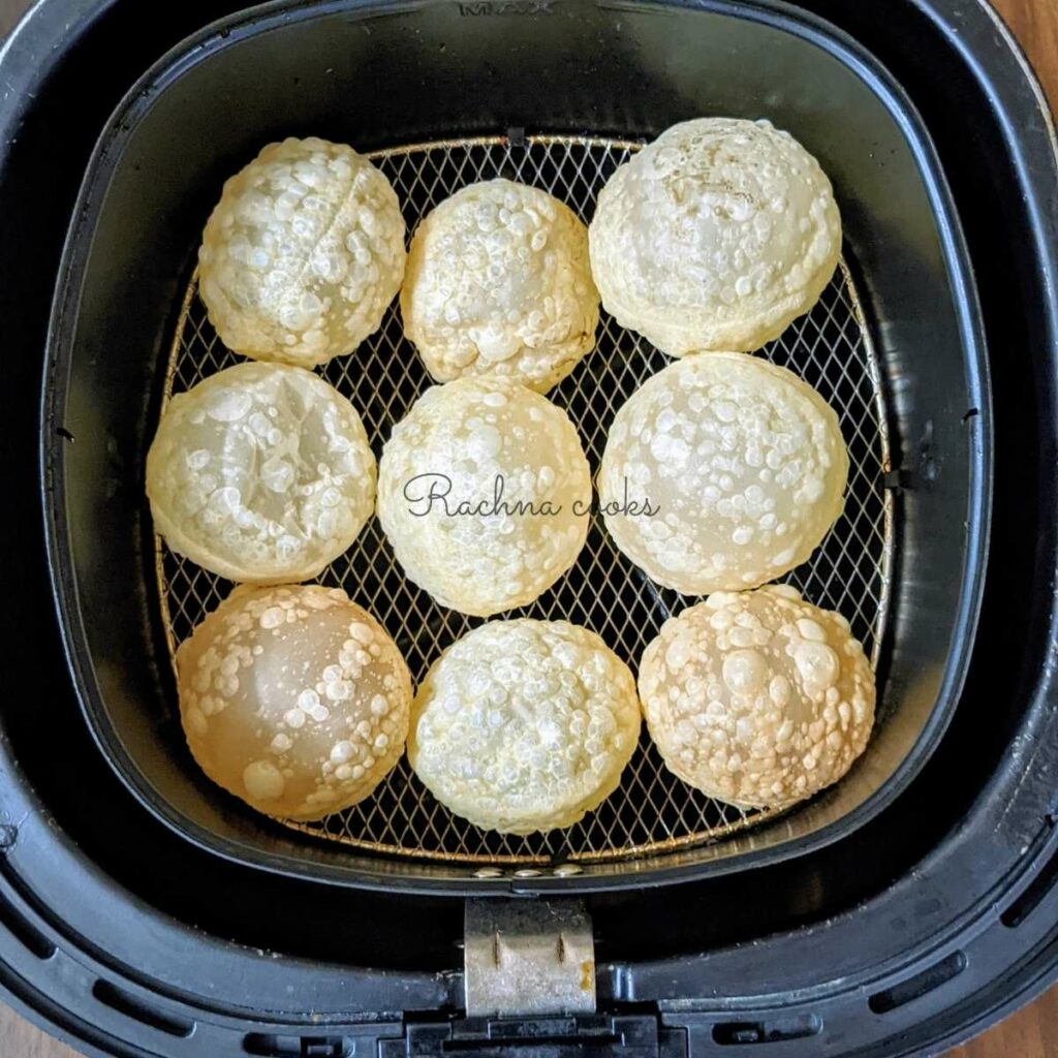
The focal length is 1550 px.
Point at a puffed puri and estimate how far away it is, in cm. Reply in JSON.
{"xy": [715, 236], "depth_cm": 36.7}
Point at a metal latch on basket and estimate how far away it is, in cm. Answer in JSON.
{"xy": [528, 958], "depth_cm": 32.9}
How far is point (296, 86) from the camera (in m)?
0.386
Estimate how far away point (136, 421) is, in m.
0.390
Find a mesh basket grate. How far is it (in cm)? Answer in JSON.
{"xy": [597, 565], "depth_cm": 40.5}
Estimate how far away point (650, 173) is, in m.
0.375
